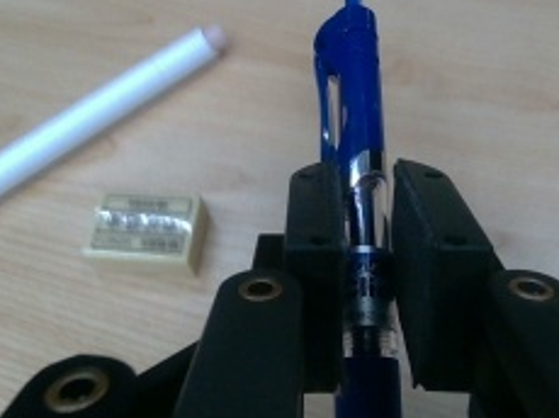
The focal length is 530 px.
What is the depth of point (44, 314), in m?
0.15
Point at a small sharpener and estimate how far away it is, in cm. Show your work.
Position in the image: (144, 229)
Edge pixels: (93, 225), (202, 236)
Apparent size = √((202 − 93)² + (236 − 225)²) = 110 px
Actual size ≈ 3.3 cm
Depth = focal length × actual size ÷ apparent size = 530 × 3.3 ÷ 110 = 15.9 cm
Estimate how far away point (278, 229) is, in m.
0.17
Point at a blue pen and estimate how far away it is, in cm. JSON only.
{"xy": [348, 86], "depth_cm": 11.7}
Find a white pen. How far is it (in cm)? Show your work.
Position in the image: (18, 176)
Edge pixels: (15, 141), (35, 174)
Apparent size = √((35 − 15)² + (174 − 141)²) = 39 px
Actual size ≈ 1.3 cm
Depth = focal length × actual size ÷ apparent size = 530 × 1.3 ÷ 39 = 17.7 cm
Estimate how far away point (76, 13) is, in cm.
22.6
